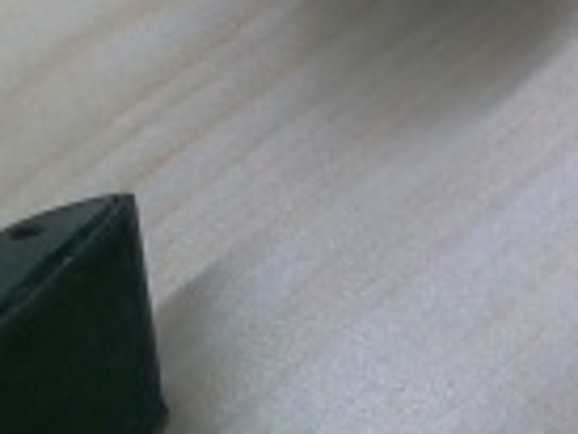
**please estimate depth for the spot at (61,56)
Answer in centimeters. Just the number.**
12.7

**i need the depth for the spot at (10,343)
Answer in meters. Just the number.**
0.071

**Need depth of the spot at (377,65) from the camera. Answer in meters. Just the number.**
0.118

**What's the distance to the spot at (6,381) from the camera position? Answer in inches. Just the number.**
2.8

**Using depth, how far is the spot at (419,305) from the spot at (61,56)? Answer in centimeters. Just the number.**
5.8

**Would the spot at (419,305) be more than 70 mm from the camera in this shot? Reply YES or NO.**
YES

